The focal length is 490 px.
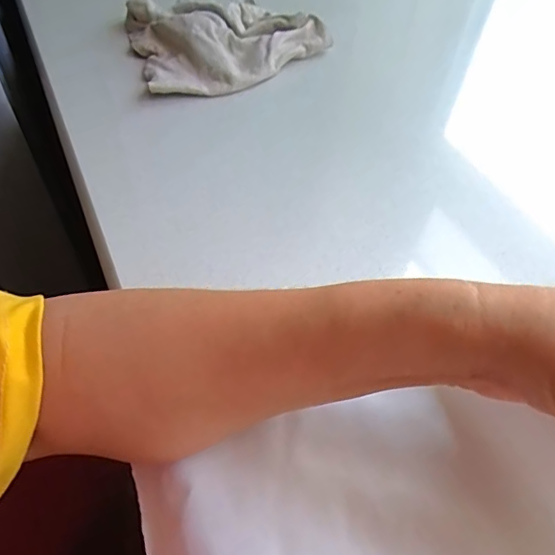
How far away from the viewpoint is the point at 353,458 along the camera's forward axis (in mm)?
249

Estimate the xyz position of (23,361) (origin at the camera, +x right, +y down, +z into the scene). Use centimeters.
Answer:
(-11.5, 3.8, 21.8)

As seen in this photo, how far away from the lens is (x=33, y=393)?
0.727 ft

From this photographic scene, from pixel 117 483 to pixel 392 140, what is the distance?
3.710 feet

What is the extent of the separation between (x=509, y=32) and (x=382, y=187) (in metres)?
0.487

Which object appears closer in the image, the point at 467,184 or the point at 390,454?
the point at 390,454

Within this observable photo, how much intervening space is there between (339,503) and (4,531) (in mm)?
416

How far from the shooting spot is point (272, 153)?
130.3 centimetres

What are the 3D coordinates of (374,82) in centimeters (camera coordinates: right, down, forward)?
(23.6, -47.7, 120.9)

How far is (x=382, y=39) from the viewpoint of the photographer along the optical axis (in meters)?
1.119

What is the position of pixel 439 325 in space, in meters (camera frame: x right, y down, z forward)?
(0.061, 0.018, 0.187)

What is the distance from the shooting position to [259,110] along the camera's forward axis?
1.174 metres

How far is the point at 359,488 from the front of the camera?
0.792 ft

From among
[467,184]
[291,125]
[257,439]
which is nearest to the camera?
[257,439]

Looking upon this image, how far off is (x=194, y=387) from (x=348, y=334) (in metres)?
0.071

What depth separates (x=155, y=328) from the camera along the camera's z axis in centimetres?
21.8

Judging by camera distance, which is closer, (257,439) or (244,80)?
(257,439)

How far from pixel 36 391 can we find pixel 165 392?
6.1 cm

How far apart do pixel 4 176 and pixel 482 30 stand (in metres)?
1.140

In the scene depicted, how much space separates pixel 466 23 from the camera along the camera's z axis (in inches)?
45.51

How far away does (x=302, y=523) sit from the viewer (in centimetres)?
22.9

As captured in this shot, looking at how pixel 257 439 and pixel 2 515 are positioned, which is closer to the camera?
pixel 257 439

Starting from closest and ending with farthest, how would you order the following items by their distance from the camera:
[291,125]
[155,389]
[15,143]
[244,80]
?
[155,389], [244,80], [15,143], [291,125]
